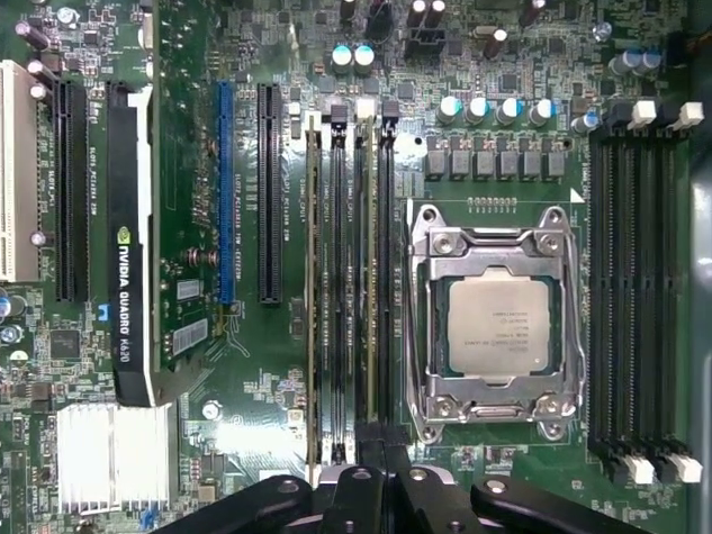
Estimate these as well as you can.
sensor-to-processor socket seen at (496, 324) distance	18.8 cm
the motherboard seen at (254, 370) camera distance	18.9 cm
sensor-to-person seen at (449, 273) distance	no person in view
